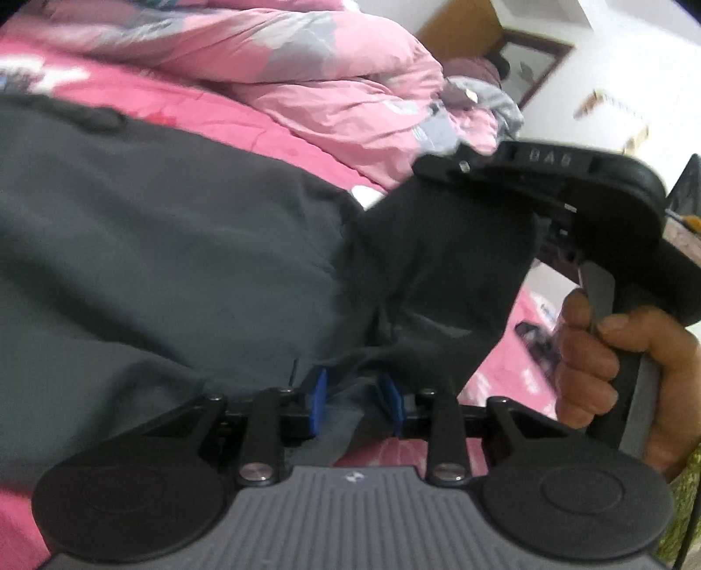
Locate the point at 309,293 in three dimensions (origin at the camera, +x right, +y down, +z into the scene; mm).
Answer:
(-25, -5, 188)

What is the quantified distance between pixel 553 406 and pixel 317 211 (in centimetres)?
33.8

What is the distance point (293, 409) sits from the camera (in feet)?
0.324

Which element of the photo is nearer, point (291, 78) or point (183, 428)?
point (183, 428)

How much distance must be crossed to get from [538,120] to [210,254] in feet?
7.301

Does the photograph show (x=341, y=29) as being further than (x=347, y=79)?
No

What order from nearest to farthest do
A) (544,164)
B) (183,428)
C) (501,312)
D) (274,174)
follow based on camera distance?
1. (183,428)
2. (544,164)
3. (501,312)
4. (274,174)

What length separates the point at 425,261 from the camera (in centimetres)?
17.8

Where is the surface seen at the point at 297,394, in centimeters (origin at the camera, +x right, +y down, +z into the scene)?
(-1.9, 3.1, 10.8)

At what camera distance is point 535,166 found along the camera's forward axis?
4.39 inches

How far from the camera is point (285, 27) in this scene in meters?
0.369

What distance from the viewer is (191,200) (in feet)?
0.561

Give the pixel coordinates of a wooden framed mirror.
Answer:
(532,62)

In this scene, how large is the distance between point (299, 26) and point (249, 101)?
0.517ft

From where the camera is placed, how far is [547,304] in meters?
0.886

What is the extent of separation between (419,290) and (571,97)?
2.209 m

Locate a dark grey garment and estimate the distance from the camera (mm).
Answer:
[154, 263], 132 mm

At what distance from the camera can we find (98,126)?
13.5 cm

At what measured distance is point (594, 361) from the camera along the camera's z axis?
11.8cm

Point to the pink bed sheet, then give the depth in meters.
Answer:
(246, 127), 0.370 meters
